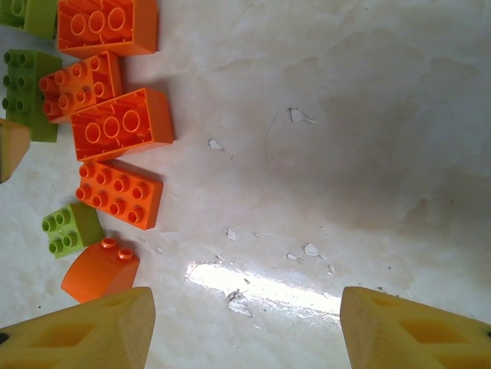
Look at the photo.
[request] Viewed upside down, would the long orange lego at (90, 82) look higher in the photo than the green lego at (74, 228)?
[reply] No
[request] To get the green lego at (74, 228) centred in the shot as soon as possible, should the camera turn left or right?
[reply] Left
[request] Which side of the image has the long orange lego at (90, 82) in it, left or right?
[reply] Left
